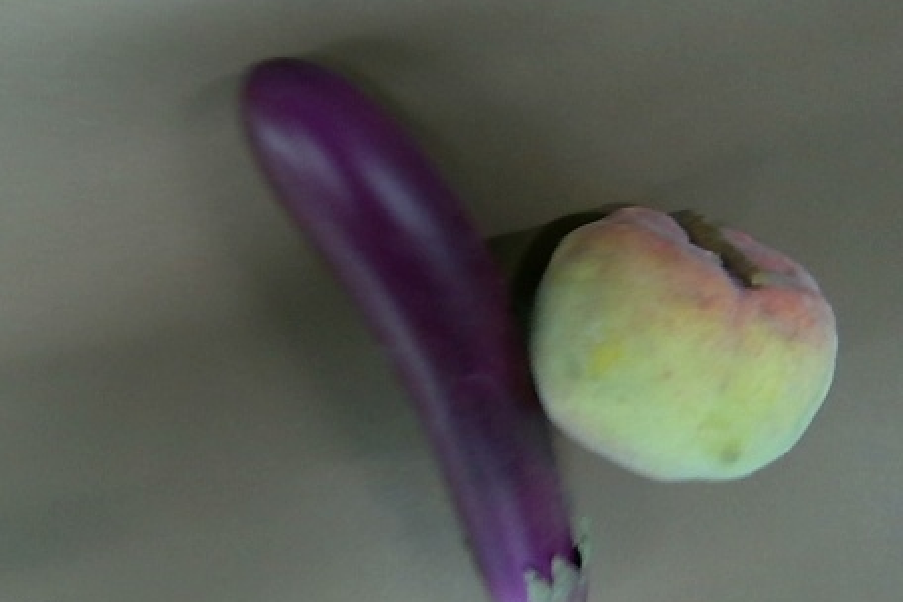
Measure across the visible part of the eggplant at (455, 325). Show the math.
Physical size: about 3.8 cm
Opposite edges: (391, 360), (508, 297)
Size in the image = sqrt((508 - 391)^2 + (360 - 297)^2) = 133 px
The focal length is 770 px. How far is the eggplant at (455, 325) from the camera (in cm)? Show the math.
Distance = focal length * physical size / size in the image = 770 * 3.8 / 133 = 22.0 cm
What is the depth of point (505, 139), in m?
0.224
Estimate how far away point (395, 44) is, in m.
0.209
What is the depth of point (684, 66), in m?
0.218
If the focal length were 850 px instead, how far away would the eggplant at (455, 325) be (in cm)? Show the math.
Distance = focal length * physical size / size in the image = 850 * 3.8 / 133 = 24.3 cm
